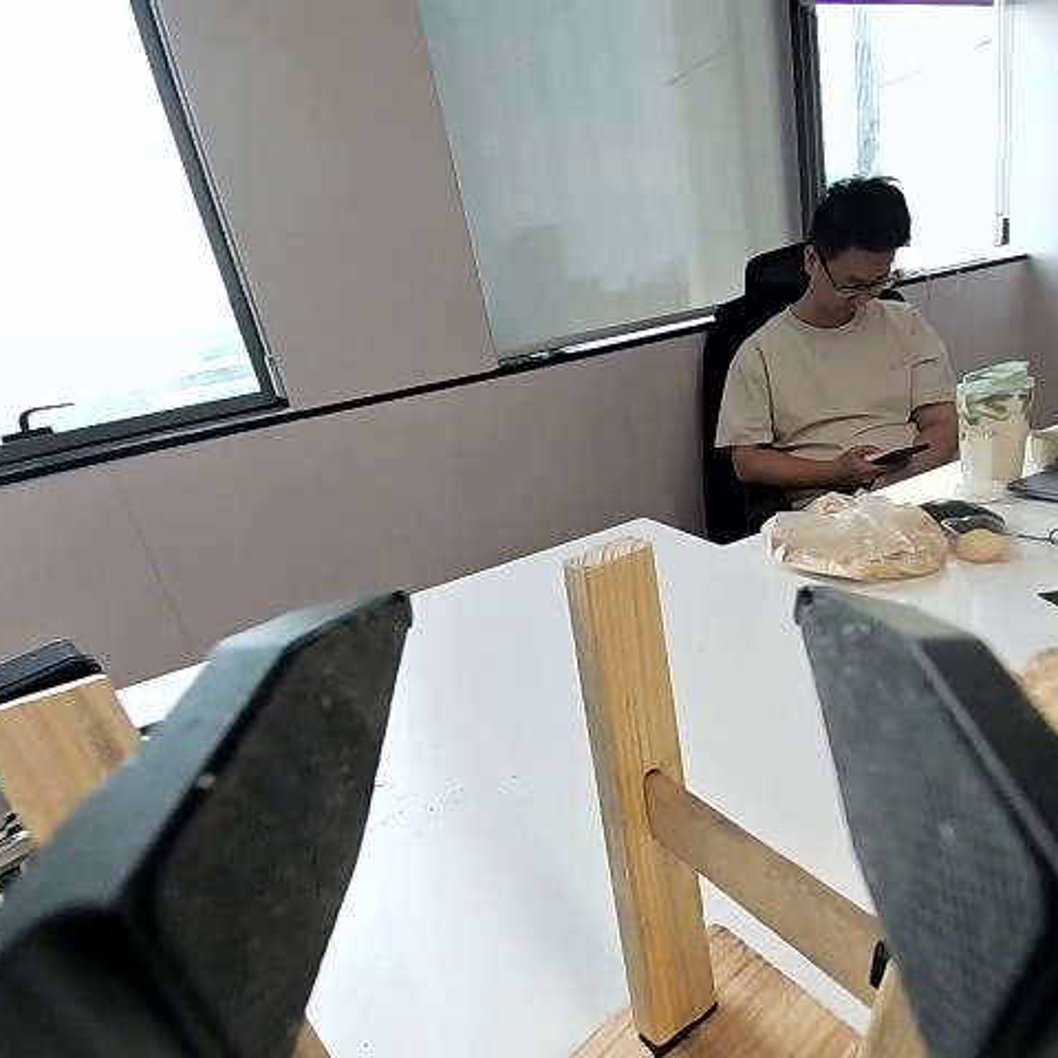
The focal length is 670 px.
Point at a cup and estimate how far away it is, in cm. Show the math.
Position in the image: (995, 419)
Endpoints: (995, 366), (995, 483)
Apparent span = 483 - 366 = 117 px
Real span: about 14.6 cm
Distance = focal length * real span / apparent span = 670 * 14.6 / 117 = 83.6 cm
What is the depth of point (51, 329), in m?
1.275
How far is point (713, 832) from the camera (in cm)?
18.4
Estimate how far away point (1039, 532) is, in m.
0.731
